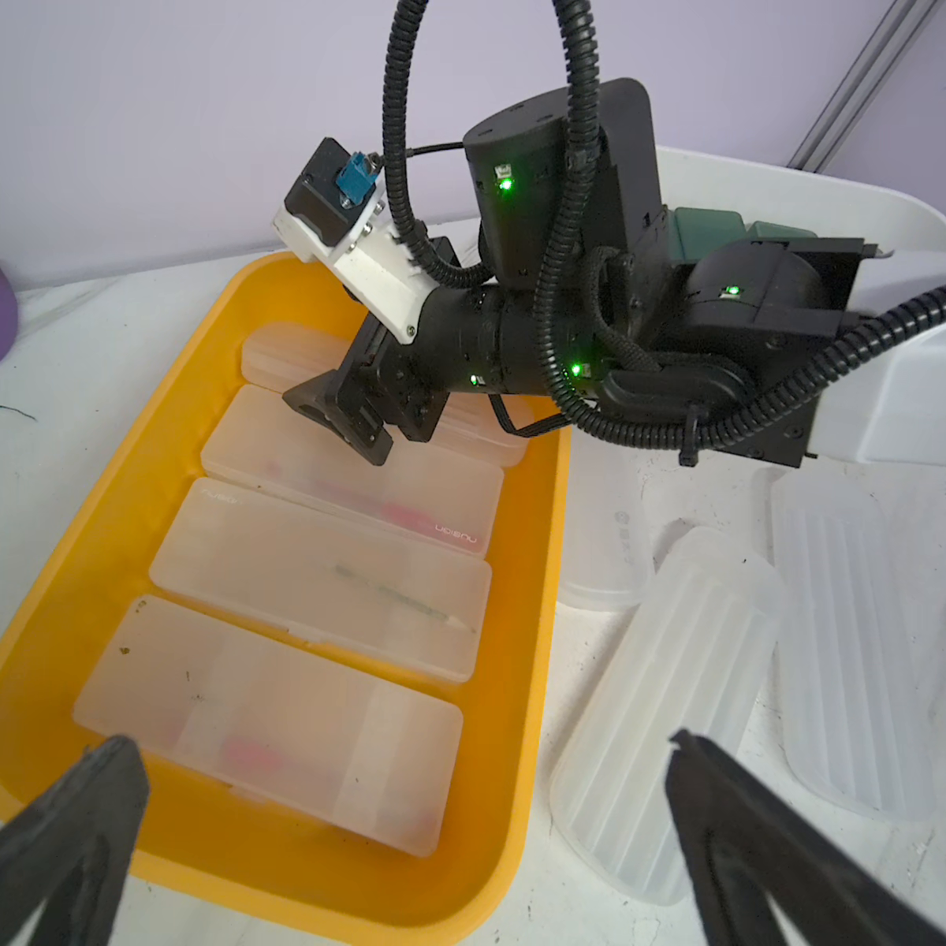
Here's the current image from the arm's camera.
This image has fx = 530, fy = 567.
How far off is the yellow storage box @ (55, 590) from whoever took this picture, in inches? Its depth is about 10.2 in.
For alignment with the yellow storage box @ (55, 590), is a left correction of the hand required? yep
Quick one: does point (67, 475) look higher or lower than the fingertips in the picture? Point (67, 475) is higher in the picture.
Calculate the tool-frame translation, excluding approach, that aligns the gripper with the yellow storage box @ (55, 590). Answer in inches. It's 6.9 in left and 3.1 in down in the gripper's frame.
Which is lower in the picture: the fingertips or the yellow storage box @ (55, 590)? The fingertips are lower in the picture.
